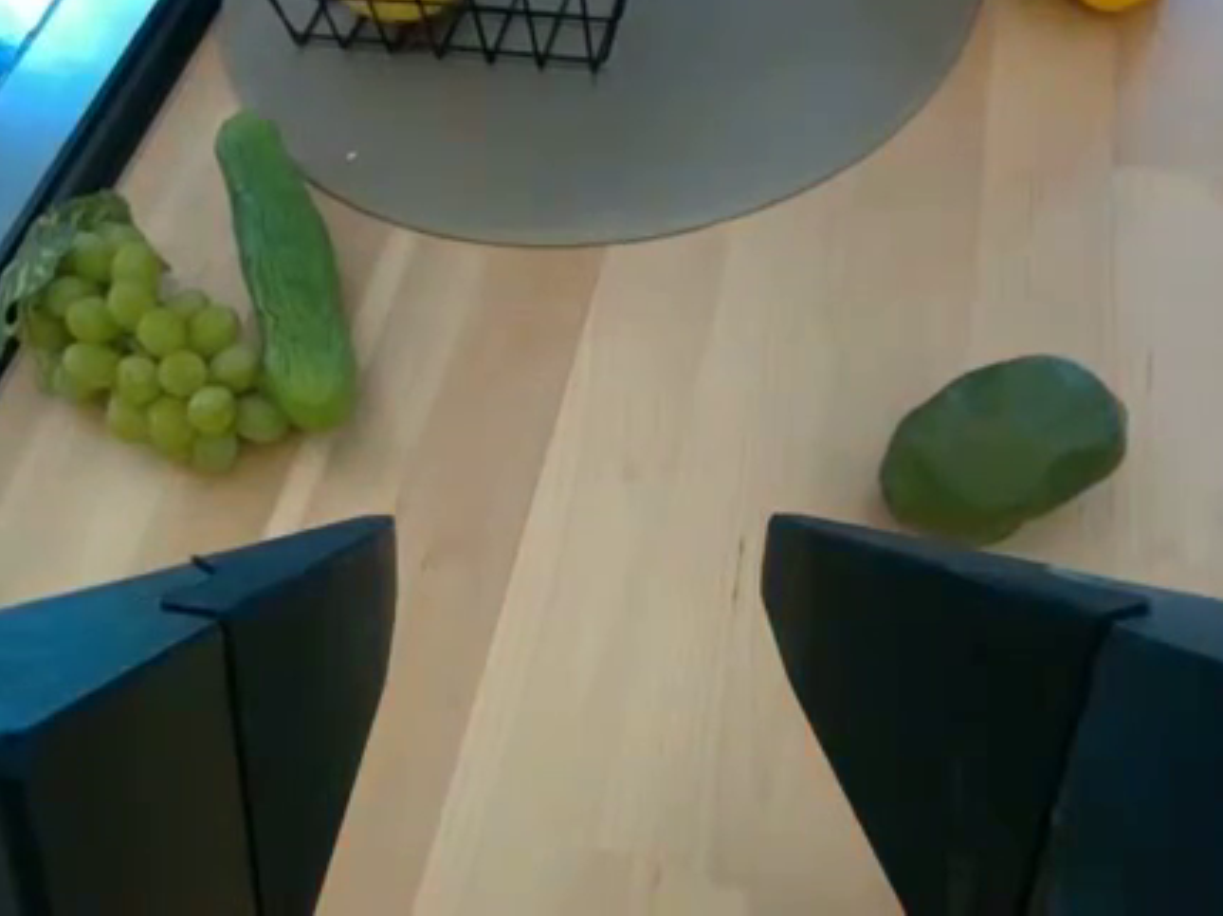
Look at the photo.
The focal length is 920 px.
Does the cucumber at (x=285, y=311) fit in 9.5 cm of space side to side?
Yes
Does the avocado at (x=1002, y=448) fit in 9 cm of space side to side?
Yes
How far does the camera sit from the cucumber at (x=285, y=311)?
13.9 in
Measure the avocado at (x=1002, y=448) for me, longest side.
2.9 in
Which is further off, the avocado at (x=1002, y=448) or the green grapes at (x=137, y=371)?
The green grapes
